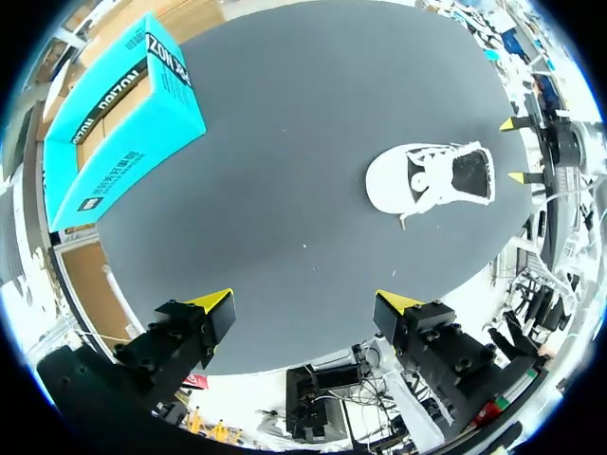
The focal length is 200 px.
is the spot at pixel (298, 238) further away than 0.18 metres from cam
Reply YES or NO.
YES

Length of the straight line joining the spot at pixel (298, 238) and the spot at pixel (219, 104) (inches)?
~9.6 inches

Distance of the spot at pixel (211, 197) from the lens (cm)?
~27.5 centimetres

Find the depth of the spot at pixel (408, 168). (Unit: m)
~0.231 metres

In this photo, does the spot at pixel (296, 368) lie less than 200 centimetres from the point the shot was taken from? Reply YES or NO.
YES

